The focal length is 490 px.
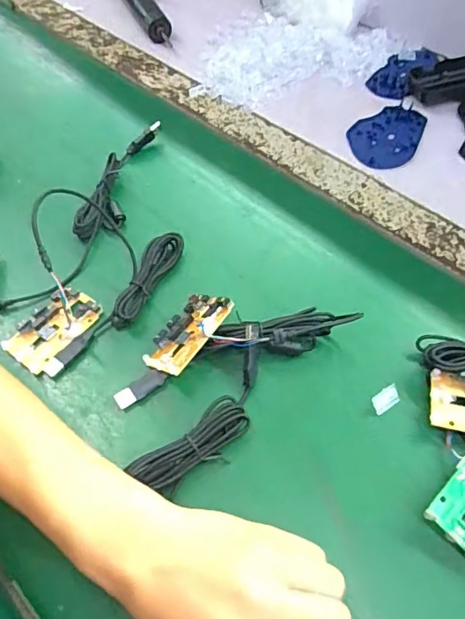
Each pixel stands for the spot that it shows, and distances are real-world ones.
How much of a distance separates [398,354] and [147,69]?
1.609ft

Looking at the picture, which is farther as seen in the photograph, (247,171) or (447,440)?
(247,171)

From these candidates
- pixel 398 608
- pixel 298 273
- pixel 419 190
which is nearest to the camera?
pixel 398 608

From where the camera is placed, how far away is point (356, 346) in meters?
0.402

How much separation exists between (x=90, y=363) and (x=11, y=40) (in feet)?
1.869

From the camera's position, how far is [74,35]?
70.1cm

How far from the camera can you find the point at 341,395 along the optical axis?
38.2 centimetres

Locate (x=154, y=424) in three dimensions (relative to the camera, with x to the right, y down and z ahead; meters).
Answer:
(-0.060, 0.089, 0.381)

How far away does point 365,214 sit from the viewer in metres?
0.484

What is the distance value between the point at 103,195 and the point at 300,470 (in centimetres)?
32.6

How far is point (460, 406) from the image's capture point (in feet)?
1.178

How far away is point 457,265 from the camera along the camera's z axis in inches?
17.52

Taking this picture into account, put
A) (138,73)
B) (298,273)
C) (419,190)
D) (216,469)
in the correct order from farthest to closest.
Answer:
(138,73) > (419,190) > (298,273) > (216,469)

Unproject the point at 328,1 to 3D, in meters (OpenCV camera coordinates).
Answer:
(0.129, -0.416, 0.666)

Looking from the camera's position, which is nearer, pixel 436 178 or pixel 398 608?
pixel 398 608

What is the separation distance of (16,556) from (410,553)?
0.259 m

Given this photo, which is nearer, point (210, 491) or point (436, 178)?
point (210, 491)

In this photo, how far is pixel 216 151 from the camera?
55.0cm

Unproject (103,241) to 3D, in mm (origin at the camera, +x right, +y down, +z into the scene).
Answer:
(-125, -66, 480)

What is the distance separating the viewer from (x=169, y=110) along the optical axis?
59.0cm

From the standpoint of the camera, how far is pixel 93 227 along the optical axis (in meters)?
0.481

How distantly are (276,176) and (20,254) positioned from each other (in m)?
0.281

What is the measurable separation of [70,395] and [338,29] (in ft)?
1.891
